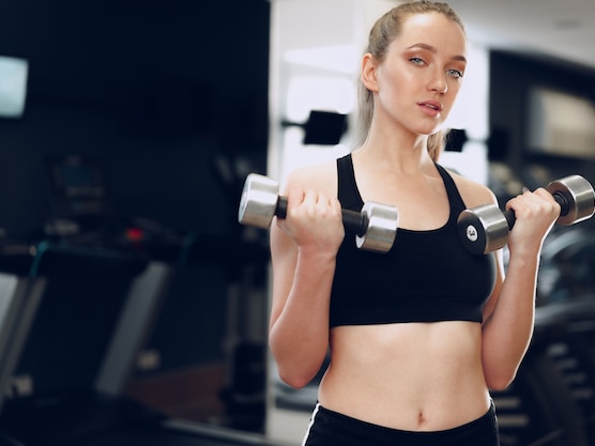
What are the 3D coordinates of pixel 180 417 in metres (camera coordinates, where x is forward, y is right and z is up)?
(4.73, -0.68, -1.12)

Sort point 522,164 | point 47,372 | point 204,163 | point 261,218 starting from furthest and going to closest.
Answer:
1. point 522,164
2. point 204,163
3. point 47,372
4. point 261,218

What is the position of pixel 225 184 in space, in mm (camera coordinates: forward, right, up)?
(4252, -375, 200)

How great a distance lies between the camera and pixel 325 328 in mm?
1204

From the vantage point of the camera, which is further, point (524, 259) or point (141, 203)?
point (141, 203)

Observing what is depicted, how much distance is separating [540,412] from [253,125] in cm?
242

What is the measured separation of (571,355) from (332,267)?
3.50 metres

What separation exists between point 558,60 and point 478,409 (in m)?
4.52

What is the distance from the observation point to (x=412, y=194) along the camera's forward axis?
1305 mm

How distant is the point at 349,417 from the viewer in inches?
48.2

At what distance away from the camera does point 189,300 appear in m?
5.08

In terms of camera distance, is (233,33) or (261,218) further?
(233,33)

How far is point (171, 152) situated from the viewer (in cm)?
493

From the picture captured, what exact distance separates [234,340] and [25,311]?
127 cm

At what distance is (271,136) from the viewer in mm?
3350

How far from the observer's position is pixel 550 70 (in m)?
5.82

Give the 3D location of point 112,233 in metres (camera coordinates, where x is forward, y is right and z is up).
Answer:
(3.90, -0.88, -0.05)

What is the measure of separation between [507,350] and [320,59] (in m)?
2.12

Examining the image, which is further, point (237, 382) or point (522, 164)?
point (522, 164)

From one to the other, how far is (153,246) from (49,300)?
0.77 m

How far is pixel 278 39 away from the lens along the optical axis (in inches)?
134

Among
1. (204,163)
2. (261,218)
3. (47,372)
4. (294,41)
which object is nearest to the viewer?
(261,218)

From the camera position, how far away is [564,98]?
18.8 feet
